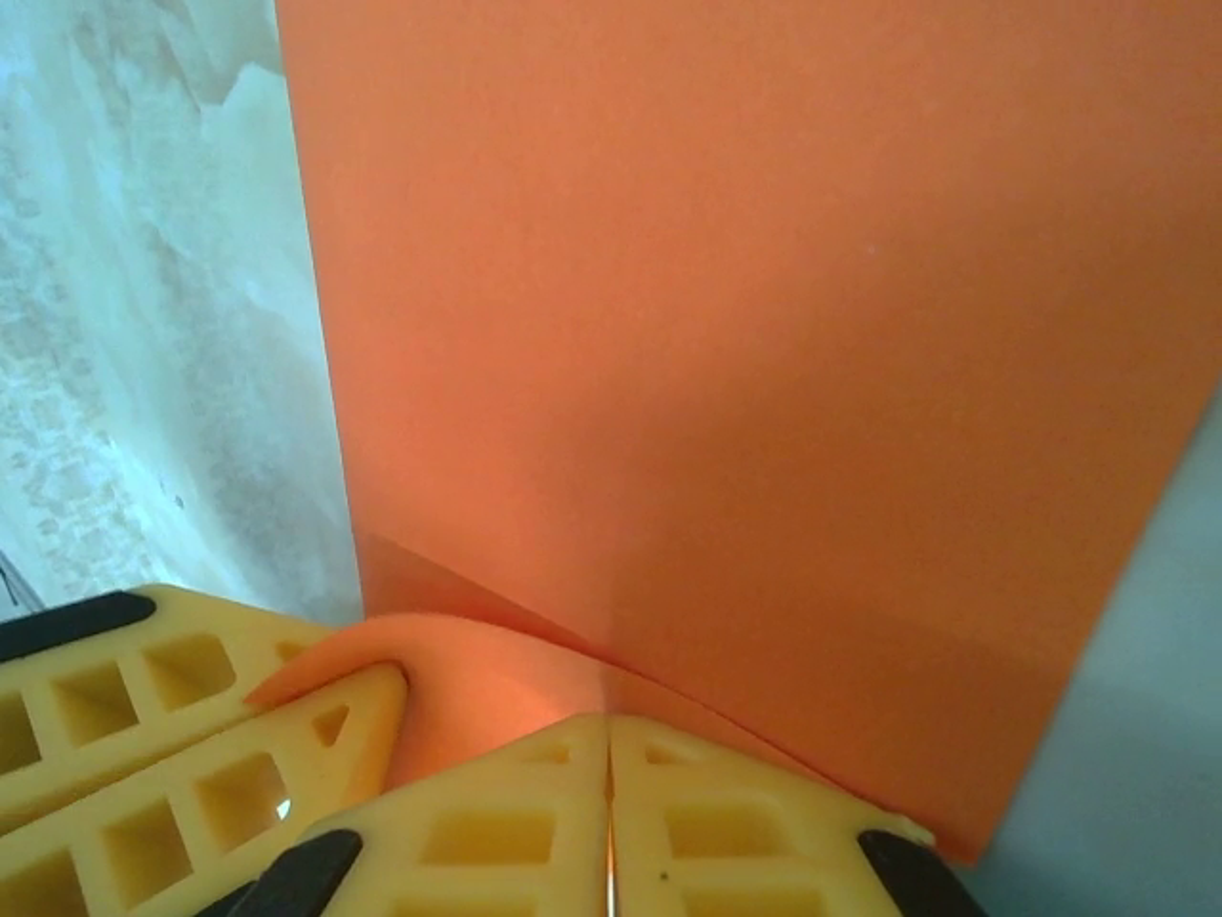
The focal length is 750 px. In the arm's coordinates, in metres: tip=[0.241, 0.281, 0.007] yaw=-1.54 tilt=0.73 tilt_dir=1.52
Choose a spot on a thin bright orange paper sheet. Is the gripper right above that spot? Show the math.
Thin bright orange paper sheet: pixel (774, 335)
Going straight down, the gripper lands at: (618, 748)
Gap right in the image ≈ 0.018 m
Gap up in the image ≈ 0.055 m
Image right, in the arm's axes = (cos(yaw), sin(yaw)) = (cos(-1.54), sin(-1.54)) = (0.031, -1.000)
Image up, in the arm's axes = (-sin(yaw), cos(yaw)) = (1.000, 0.031)
Move = gap right · image right + gap up · image up = 0.018 · (0.031, -1.000) + 0.055 · (1.000, 0.031) = (0.056, -0.016) m
Target = tip + move = (0.241, 0.281) + (0.056, -0.016) = (0.297, 0.265) m
Length of the move = √(0.056² + (-0.016)²) = 0.058 m
Lined up (within 0.02 m)? 0.058 ≥ 0.02, so no
